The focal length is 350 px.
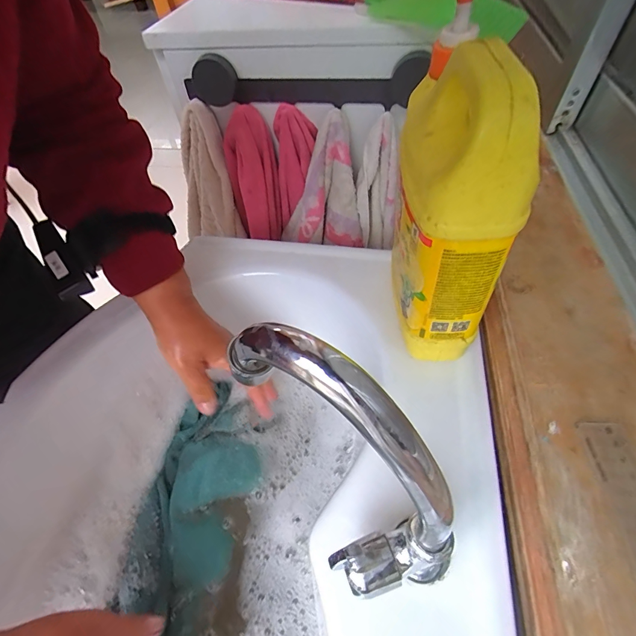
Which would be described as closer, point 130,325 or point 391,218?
point 130,325

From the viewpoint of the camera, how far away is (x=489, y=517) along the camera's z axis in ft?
0.812

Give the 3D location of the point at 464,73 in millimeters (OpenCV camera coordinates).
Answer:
(75, -125, 180)

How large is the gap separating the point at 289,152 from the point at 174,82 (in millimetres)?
173

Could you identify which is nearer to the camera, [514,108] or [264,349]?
[264,349]

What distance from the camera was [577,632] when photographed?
178 mm

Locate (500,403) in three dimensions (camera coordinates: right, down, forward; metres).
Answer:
(0.148, 0.069, 0.285)

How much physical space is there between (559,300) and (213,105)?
1.539ft

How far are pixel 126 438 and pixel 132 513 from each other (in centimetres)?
7.5

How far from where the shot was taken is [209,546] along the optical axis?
1.113 ft

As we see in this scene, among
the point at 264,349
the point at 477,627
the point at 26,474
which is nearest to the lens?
the point at 264,349

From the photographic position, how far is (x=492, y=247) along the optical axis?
8.24 inches

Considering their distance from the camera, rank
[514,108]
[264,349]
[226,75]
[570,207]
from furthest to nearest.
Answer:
[226,75] > [570,207] > [514,108] > [264,349]

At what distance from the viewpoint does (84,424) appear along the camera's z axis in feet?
1.221

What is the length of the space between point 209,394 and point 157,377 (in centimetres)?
9.7

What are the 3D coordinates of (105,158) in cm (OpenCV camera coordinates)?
(-19.0, -14.3, 31.5)

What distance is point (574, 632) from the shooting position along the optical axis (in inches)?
7.01

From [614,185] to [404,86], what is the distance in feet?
0.817

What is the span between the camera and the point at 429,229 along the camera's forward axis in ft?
0.686

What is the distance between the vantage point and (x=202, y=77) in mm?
444

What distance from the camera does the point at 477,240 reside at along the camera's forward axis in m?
0.207

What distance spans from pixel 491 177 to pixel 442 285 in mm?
83

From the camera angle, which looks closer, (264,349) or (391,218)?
(264,349)
